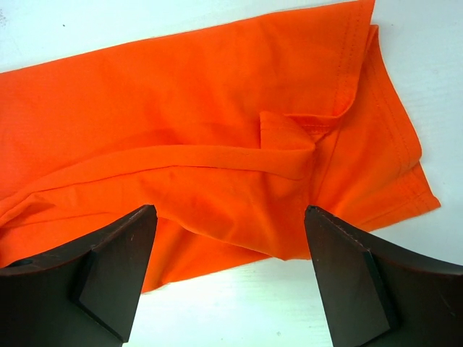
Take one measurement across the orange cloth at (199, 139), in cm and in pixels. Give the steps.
Physical size ≈ 20.9 cm
Opposite edges: (178, 35), (226, 267)
Size in pixels = sqrt((226 - 178)^2 + (267 - 35)^2) = 237 px
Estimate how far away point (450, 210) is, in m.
0.227
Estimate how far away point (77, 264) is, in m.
0.077
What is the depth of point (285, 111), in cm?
22.5
